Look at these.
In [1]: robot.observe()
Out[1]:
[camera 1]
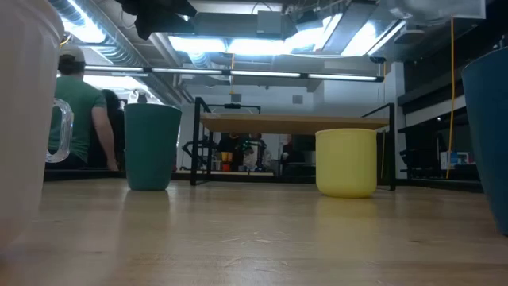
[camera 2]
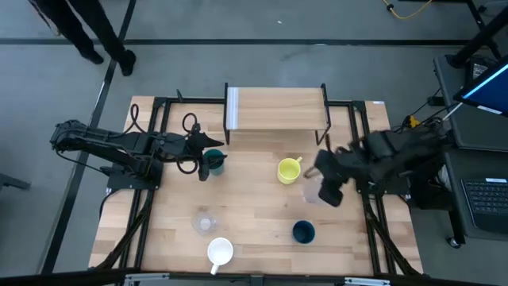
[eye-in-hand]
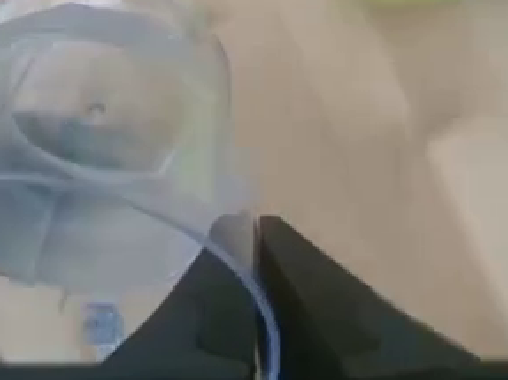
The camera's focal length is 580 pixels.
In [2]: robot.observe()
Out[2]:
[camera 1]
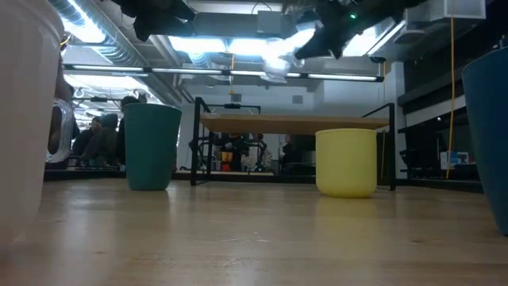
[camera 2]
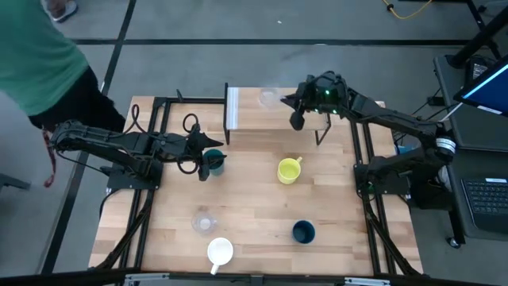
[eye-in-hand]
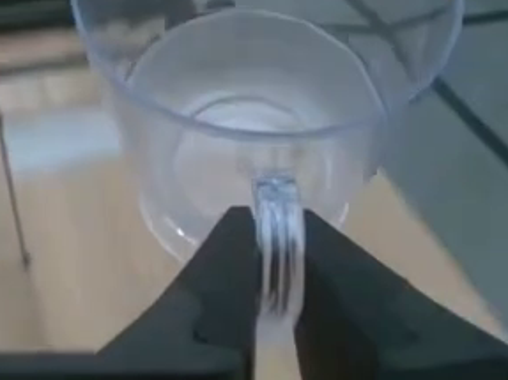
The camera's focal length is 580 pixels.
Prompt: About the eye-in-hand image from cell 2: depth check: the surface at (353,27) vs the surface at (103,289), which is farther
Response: the surface at (103,289)

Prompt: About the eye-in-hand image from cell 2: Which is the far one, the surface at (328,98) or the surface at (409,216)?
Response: the surface at (409,216)

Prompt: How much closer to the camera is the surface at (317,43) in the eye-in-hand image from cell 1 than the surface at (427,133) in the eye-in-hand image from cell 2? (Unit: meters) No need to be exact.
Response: 1.46 meters

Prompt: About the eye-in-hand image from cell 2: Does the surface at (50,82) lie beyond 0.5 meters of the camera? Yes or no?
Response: no

